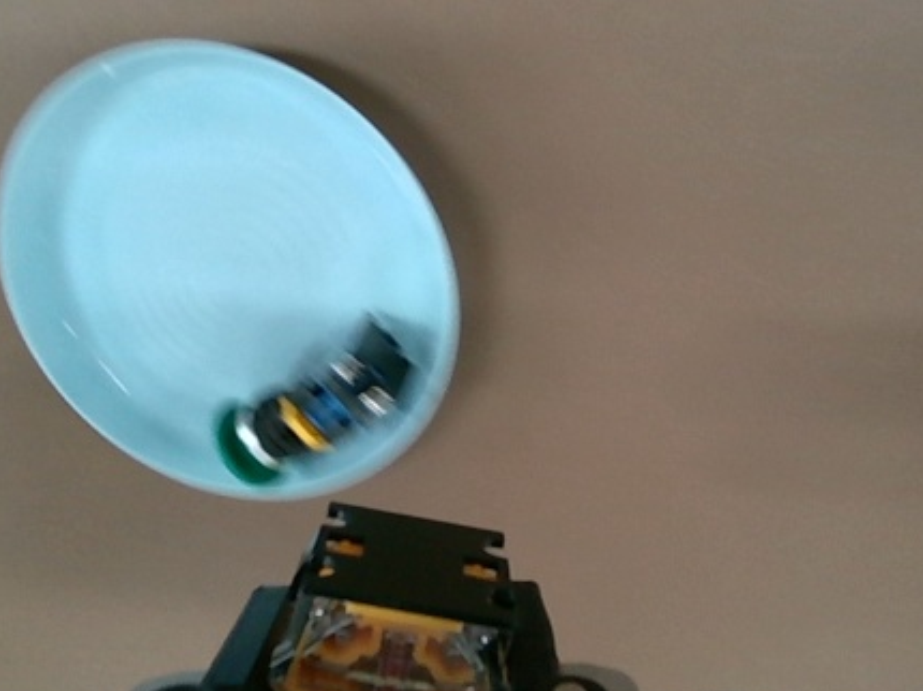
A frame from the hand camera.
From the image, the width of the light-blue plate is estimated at 188 millimeters.
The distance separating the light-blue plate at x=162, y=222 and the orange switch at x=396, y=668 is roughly 247 millimeters.
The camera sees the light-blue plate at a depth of 329 millimeters.
